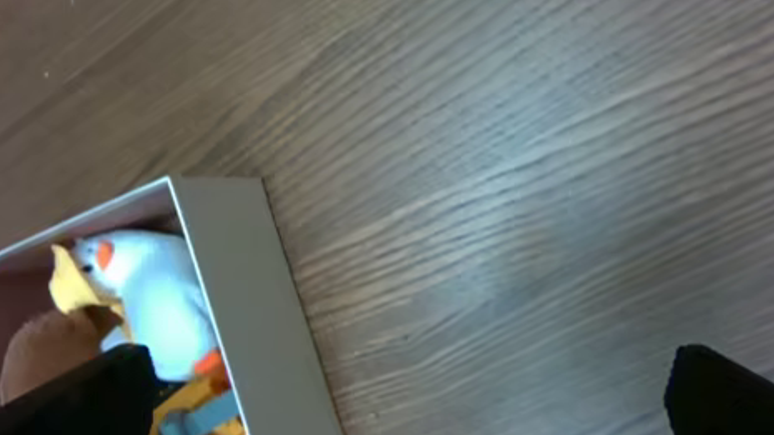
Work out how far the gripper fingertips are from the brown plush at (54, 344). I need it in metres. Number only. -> 0.336
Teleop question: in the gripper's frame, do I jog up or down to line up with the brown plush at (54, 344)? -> down
